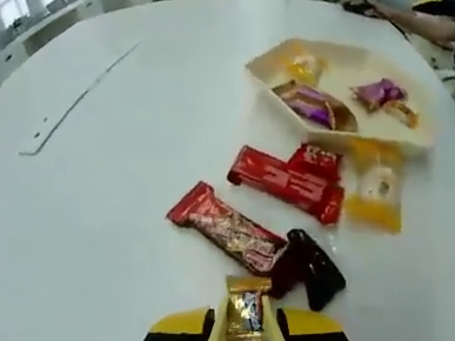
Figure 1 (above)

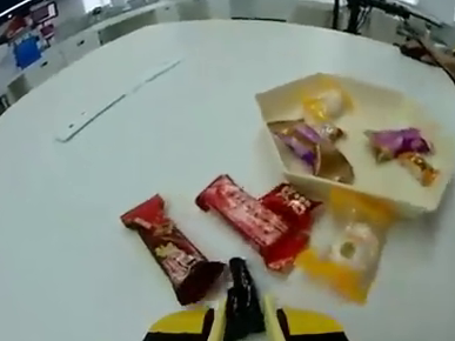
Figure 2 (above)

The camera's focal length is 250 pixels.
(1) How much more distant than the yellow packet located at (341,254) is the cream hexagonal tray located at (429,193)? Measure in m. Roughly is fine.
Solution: 0.03 meters.
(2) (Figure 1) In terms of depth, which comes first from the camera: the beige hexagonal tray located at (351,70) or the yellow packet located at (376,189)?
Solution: The yellow packet.
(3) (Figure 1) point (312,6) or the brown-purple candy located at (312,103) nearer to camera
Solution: The brown-purple candy located at (312,103).
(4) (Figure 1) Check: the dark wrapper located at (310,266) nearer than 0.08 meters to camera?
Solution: No.
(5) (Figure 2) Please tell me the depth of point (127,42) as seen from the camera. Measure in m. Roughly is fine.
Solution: 0.76 meters.
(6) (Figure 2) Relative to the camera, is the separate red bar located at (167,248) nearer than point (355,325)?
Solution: No.
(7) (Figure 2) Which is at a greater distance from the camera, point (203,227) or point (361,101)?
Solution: Point (361,101).
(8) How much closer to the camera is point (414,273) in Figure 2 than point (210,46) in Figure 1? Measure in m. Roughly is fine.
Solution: 0.24 meters.
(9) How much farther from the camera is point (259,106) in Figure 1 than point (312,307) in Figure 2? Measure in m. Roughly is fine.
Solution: 0.12 meters.
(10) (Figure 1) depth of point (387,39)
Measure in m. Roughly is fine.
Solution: 0.41 meters.
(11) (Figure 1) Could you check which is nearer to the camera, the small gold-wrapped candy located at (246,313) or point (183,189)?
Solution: The small gold-wrapped candy located at (246,313).
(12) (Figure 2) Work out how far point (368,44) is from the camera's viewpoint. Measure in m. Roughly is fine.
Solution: 0.54 meters.
